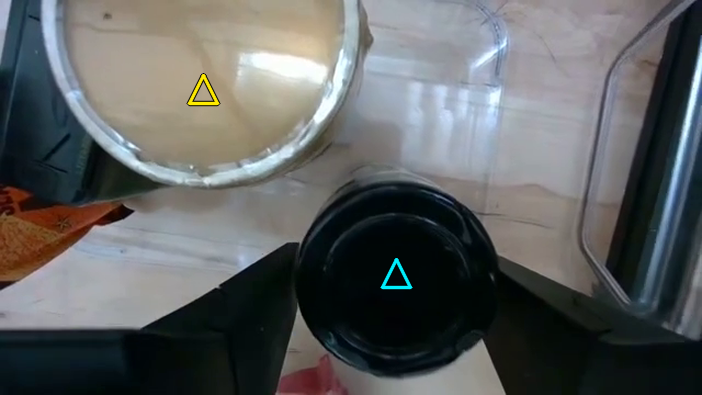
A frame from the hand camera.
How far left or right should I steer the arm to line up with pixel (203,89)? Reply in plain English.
Something like 38mm left.
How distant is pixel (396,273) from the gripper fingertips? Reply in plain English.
32mm.
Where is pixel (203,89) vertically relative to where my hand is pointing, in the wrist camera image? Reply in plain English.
52mm up in the tool frame.
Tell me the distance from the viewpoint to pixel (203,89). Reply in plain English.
It's 67mm away.
